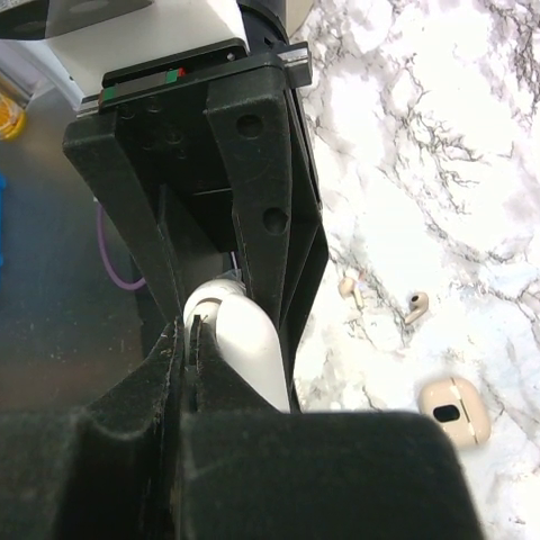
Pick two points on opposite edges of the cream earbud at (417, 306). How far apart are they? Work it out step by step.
Physical span ≈ 2.7 cm
Opposite edges: (414, 321), (421, 293)
Span in the image = √((421 - 414)² + (321 - 293)²) = 29 px
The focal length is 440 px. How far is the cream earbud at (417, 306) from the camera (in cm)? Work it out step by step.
Distance = focal length · physical span / span in the image = 440 · 2.7 / 29 = 41.0 cm
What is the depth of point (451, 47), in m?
0.462
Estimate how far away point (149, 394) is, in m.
0.087
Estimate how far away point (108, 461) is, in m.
0.046
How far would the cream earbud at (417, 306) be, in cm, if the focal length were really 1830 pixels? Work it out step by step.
Distance = focal length · physical span / span in the image = 1830 · 2.7 / 29 = 170.4 cm
